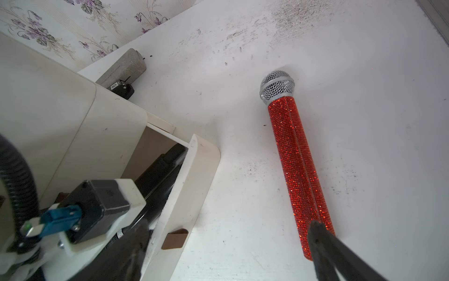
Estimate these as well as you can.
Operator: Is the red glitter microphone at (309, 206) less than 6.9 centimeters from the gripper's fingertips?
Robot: no
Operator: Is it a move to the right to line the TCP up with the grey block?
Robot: no
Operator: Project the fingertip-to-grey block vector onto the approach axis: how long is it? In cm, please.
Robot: 36.8 centimeters
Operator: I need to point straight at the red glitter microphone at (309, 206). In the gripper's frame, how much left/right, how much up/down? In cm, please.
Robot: right 9.5 centimeters, then down 5.7 centimeters
